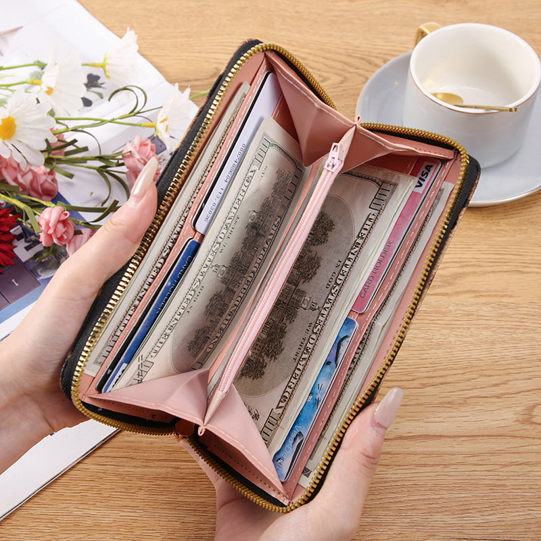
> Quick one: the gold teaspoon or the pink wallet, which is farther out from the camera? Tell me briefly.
The gold teaspoon.
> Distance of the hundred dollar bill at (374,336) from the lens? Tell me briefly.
Looks like 0.389 m.
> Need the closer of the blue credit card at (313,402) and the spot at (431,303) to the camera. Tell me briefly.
Should be the blue credit card at (313,402).
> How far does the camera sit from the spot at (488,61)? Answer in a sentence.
It's 0.475 m away.
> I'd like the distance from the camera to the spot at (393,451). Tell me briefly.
Looks like 0.455 m.
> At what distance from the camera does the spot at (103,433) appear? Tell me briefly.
Maybe 0.462 m.
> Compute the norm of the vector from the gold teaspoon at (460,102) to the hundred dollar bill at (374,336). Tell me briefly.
0.176 m
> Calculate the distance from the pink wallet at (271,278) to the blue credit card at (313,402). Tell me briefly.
Around 0.068 m.
